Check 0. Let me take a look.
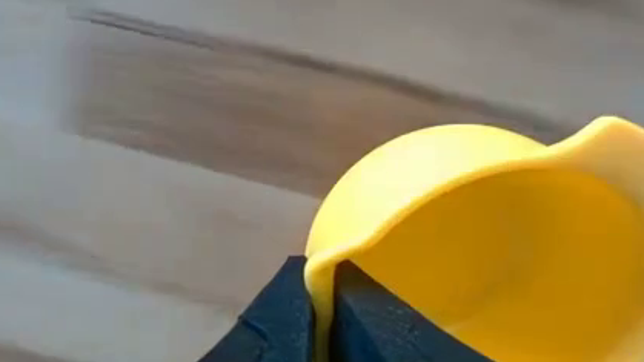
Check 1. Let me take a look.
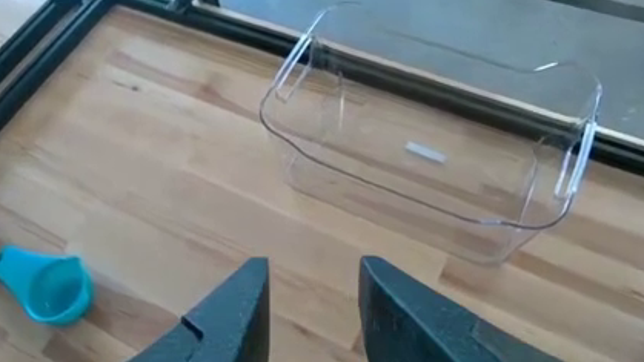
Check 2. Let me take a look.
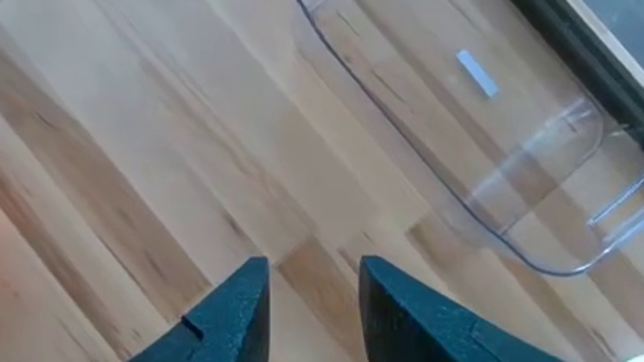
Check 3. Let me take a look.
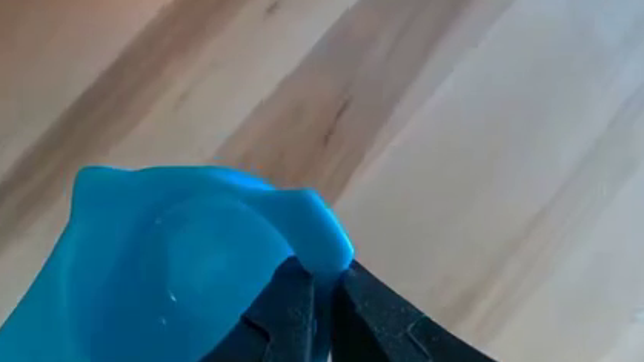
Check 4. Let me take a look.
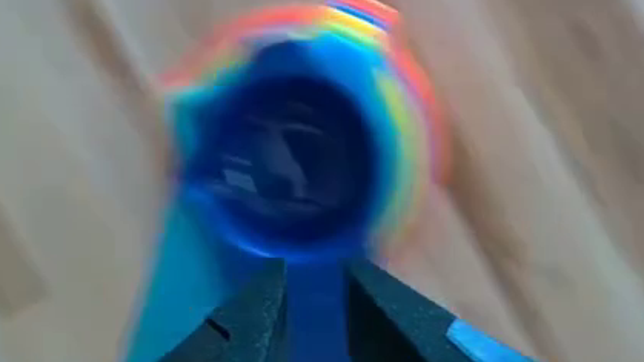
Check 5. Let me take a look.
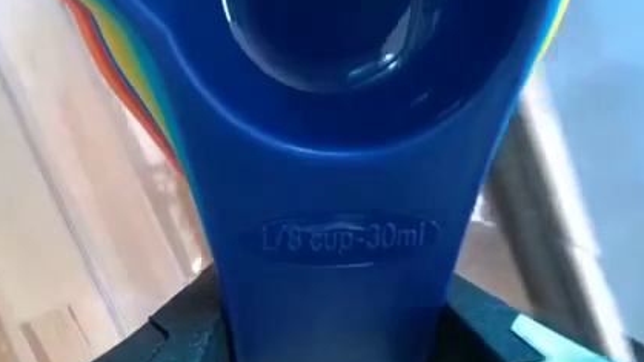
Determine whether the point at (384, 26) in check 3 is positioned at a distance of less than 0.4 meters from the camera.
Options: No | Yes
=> Yes
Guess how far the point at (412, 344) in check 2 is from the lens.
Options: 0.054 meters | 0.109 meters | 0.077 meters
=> 0.077 meters
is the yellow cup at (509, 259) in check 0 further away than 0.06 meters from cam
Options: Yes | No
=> Yes
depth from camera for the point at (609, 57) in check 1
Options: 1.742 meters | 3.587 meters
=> 1.742 meters
